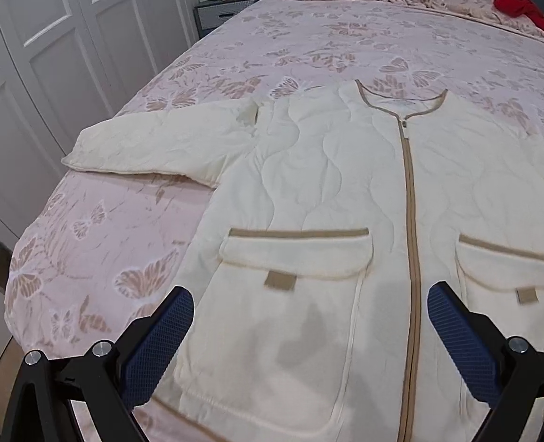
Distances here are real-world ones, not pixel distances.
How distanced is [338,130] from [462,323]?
1.268 feet

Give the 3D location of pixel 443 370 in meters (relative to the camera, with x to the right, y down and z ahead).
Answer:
(0.149, 0.141, 0.204)

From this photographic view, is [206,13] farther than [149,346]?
Yes

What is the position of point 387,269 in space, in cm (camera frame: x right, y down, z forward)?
(11.7, 5.1, 27.6)

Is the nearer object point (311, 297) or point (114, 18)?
point (311, 297)

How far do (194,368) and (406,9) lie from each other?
139.3cm

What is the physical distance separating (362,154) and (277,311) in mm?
246

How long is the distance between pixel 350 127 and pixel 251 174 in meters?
0.174

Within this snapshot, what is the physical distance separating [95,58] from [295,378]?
4.613 ft

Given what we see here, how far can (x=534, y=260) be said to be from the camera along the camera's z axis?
0.770ft

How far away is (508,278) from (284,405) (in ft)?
0.856

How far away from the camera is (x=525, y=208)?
0.275 metres

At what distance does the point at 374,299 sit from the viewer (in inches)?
10.16

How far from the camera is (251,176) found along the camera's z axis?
1.229ft

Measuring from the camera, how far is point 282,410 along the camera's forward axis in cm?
21.2

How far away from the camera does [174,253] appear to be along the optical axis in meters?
0.355

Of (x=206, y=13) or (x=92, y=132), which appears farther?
(x=206, y=13)

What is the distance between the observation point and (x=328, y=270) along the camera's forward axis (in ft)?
0.928

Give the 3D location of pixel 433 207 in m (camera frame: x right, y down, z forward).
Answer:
(0.196, -0.015, 0.315)

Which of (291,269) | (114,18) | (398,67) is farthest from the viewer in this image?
(114,18)

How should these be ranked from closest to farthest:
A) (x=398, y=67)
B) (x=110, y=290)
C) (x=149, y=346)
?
(x=149, y=346)
(x=110, y=290)
(x=398, y=67)

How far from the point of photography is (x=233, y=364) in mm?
239

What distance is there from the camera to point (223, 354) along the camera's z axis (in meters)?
0.245
